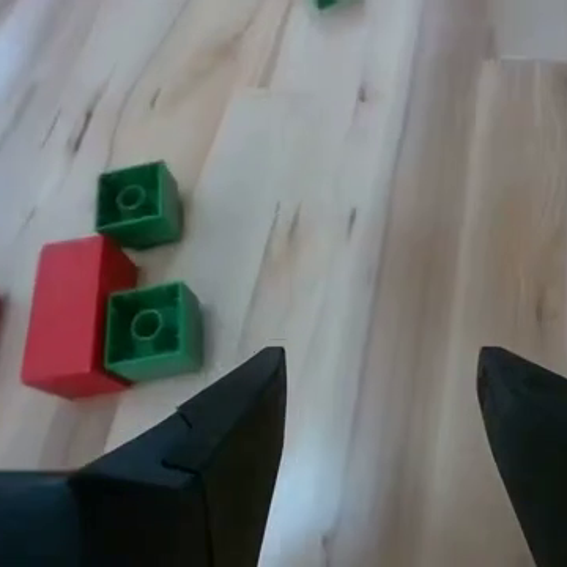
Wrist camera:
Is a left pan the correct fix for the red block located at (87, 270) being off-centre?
yes
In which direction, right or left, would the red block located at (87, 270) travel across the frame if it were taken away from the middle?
left
